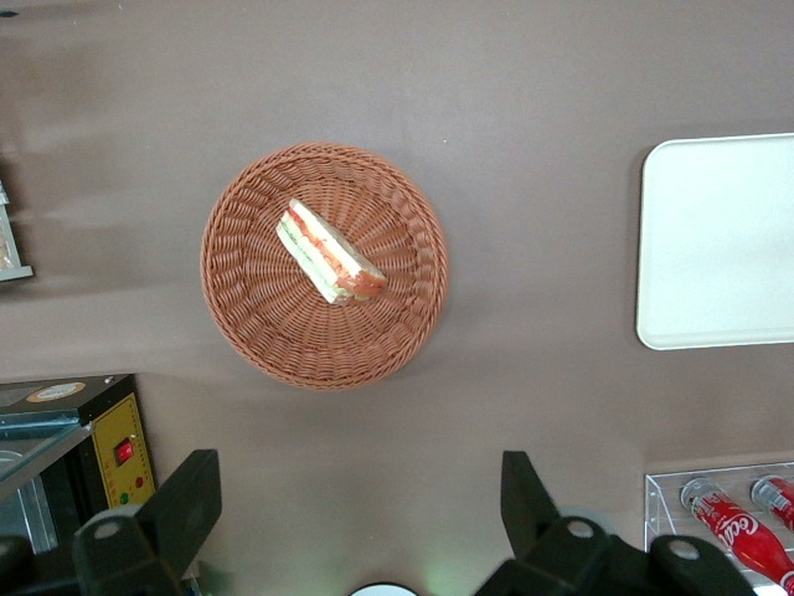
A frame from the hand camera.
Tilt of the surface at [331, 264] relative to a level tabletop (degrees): 40 deg
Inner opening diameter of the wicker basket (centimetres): 27.6 centimetres
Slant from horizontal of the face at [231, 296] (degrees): 55 deg
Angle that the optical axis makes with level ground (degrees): 79 deg
